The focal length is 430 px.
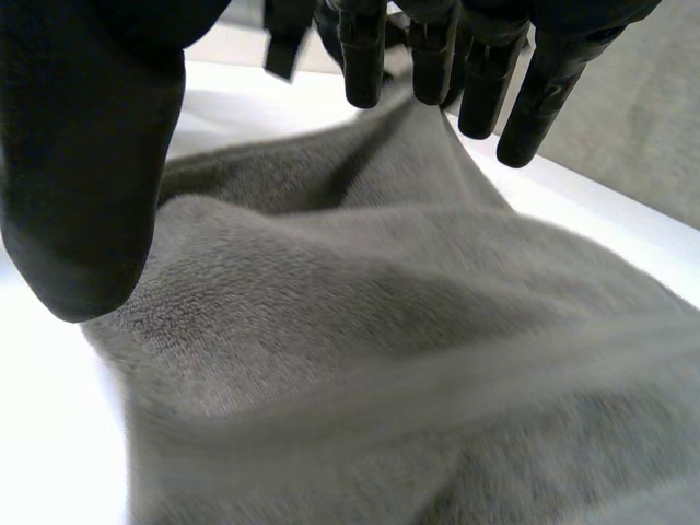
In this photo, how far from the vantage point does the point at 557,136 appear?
0.728 m

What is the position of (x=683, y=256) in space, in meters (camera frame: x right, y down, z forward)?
(0.397, -0.003, 0.502)

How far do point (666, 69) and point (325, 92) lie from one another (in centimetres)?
51.3

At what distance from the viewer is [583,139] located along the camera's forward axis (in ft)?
2.290

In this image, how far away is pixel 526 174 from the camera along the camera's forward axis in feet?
2.081

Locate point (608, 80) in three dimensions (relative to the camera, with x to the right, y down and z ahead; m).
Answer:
(0.403, -0.274, 0.655)

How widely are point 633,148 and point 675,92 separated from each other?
0.281 ft

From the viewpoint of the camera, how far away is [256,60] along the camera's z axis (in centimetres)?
80.1

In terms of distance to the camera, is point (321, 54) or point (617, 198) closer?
point (617, 198)

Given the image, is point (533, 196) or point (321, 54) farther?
point (321, 54)

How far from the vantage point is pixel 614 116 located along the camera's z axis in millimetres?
658

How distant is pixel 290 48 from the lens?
342 millimetres

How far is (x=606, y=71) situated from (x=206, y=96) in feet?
1.958

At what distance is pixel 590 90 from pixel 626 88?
5.1cm

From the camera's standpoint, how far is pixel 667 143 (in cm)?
61.3

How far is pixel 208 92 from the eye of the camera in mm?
601

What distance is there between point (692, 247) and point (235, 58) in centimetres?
76.3

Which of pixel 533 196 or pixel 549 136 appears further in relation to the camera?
pixel 549 136

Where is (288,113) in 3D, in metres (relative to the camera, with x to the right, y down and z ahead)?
(-0.081, -0.203, 0.598)

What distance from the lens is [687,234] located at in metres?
0.577

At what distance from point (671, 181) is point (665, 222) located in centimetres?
6.9
